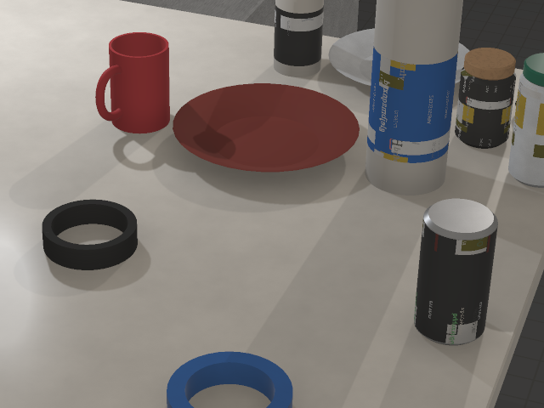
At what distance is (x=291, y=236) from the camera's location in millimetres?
1460

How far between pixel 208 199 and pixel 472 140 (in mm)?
318

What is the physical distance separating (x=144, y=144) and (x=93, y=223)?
174mm

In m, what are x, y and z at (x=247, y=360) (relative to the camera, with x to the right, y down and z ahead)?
(-0.021, 0.136, 1.243)

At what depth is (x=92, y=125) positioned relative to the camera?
1.653m

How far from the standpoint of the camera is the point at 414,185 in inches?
60.22

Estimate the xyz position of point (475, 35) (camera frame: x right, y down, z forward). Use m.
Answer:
(0.523, -0.433, 3.677)

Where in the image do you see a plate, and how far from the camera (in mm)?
(266, 127), 1649 mm

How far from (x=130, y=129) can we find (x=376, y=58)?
12.55 inches

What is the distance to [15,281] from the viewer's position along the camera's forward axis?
137.9 centimetres

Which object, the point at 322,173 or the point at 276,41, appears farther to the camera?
the point at 276,41

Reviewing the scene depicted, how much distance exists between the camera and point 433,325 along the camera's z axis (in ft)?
4.262

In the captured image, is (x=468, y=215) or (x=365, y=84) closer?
(x=468, y=215)

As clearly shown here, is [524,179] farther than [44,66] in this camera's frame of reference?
No

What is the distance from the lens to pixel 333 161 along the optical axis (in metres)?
1.594

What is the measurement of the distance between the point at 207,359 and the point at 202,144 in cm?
41.2

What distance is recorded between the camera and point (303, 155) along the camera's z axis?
5.239 ft

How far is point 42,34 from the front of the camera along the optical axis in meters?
1.861
